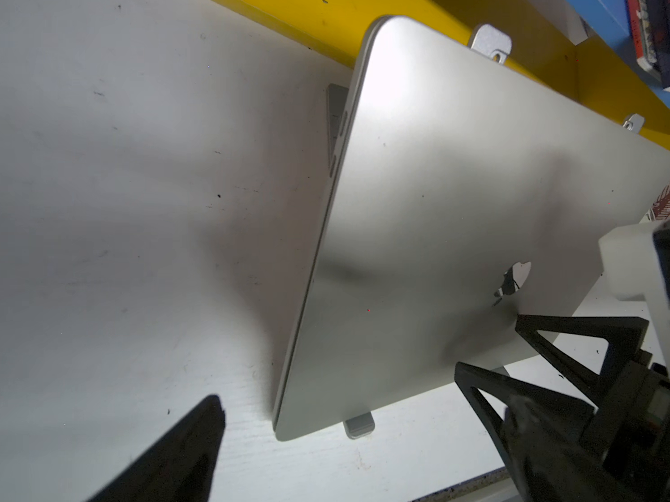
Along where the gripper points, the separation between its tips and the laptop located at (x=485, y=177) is 77 mm.
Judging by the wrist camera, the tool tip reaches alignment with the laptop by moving up.
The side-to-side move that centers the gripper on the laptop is 55 mm to the right.
